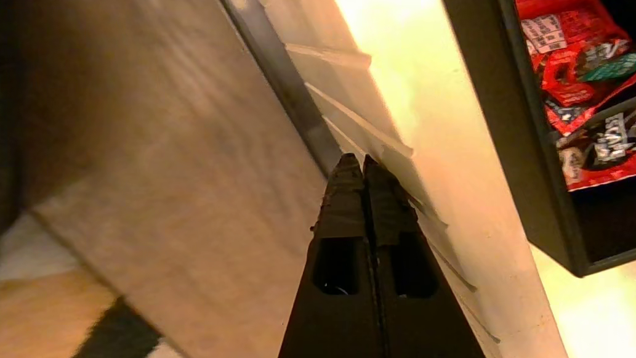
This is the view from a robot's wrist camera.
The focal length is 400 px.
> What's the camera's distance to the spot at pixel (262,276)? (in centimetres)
56.6
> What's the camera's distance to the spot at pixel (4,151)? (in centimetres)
26.2
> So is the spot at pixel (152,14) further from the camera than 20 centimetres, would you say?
yes
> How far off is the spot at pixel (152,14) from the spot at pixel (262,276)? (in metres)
0.358
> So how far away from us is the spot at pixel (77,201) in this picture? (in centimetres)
48.4
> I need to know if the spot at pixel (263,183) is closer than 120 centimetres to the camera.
yes
